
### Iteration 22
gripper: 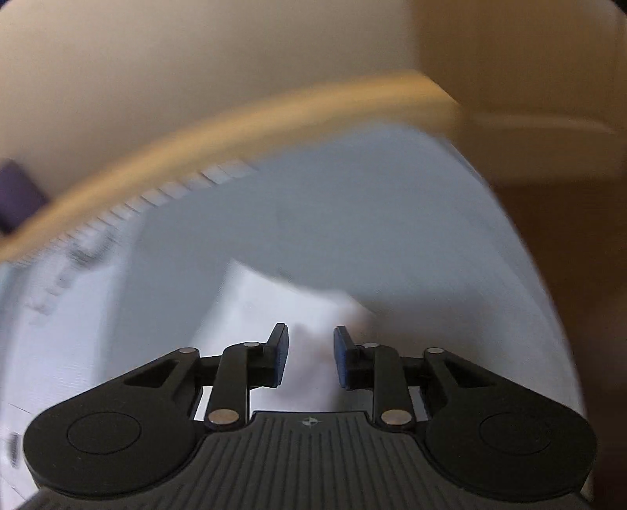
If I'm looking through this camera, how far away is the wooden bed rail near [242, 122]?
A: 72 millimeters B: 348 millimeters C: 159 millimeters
B
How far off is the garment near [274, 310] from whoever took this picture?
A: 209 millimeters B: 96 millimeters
A
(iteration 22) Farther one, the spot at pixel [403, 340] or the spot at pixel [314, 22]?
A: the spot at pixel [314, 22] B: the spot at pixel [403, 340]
A
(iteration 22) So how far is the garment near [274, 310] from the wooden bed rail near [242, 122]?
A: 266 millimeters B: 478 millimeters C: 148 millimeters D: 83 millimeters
A

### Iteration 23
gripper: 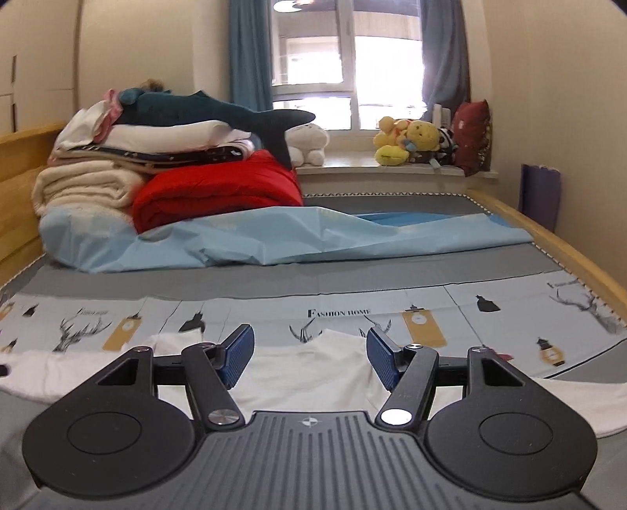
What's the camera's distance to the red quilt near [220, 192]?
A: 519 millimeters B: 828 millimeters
B
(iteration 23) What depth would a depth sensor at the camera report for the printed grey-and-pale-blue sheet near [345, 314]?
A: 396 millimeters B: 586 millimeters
B
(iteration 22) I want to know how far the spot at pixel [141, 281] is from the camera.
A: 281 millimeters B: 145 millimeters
A
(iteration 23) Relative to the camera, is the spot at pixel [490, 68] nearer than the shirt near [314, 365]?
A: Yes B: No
B
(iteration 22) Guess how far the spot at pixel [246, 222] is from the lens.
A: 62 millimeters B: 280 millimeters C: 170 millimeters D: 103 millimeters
B
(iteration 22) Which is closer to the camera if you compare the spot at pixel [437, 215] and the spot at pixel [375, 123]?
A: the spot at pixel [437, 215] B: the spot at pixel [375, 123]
A
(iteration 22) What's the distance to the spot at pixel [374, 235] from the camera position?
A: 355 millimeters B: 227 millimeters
B
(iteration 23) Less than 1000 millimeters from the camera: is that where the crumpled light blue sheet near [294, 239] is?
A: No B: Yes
B
